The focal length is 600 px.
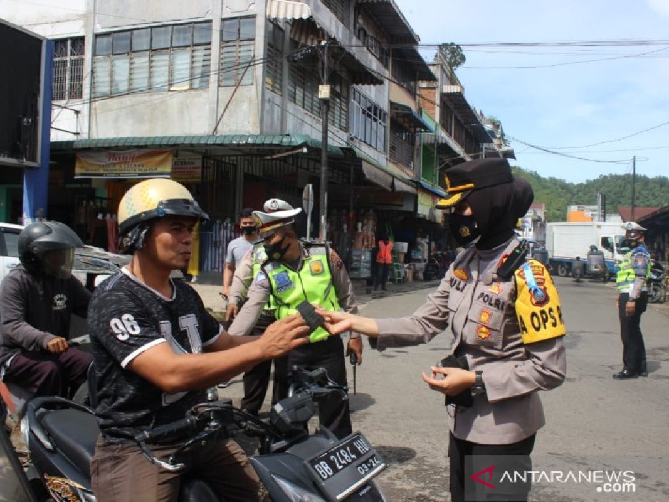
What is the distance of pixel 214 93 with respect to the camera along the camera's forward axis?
52.1 feet

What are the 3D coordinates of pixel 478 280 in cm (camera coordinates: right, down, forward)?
(59, 12, 245)

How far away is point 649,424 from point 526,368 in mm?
4348

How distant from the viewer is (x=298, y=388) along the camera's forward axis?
8.60 feet

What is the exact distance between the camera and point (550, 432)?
5382 mm

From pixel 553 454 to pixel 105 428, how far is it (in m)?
3.79

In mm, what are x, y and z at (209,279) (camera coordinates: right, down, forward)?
(-3306, 757, 15915)

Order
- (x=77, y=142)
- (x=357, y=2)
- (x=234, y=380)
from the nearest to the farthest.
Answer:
(x=234, y=380) < (x=77, y=142) < (x=357, y=2)

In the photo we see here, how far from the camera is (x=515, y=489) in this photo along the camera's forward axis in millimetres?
2279

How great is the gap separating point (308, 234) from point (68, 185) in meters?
7.81

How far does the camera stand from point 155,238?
2324mm

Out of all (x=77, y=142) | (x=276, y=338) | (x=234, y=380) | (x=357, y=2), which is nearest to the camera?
(x=276, y=338)

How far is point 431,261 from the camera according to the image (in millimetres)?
27342

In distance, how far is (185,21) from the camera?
638 inches

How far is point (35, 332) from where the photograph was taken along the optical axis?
147 inches

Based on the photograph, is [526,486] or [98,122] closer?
[526,486]

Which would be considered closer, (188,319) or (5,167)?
(188,319)

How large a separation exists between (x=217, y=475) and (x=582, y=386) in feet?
19.9

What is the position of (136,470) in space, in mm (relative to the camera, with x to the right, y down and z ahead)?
(-709, 785, 2157)

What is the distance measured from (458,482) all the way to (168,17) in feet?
54.1

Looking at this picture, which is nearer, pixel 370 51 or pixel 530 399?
pixel 530 399

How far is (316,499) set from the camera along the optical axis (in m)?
2.20

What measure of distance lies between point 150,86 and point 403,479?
1487 cm
